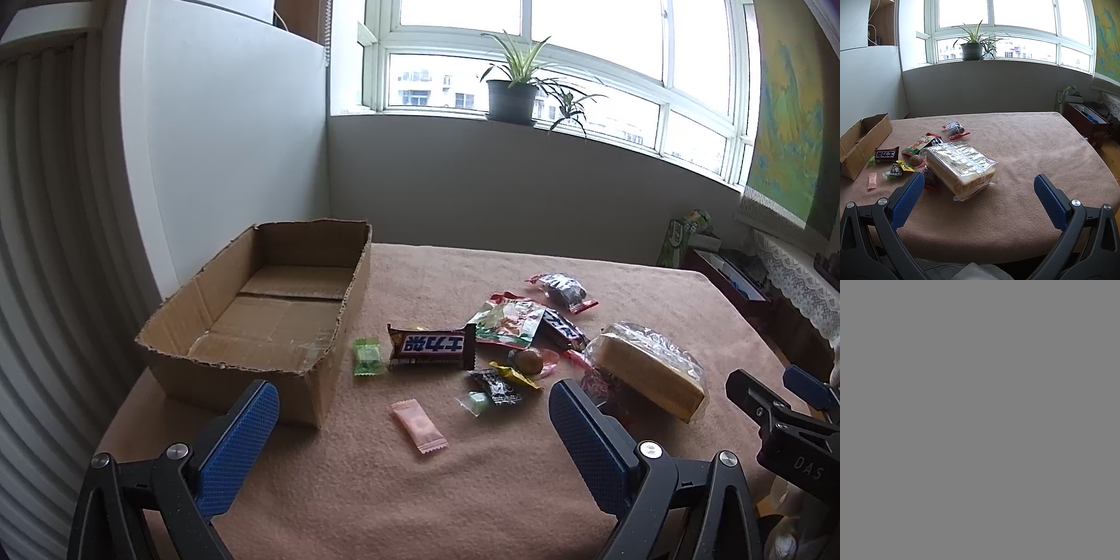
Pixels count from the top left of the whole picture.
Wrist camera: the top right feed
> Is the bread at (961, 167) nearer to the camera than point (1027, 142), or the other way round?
The nearer one is the bread at (961, 167).
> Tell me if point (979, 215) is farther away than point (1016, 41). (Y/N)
N
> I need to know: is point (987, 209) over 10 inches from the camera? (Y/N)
N
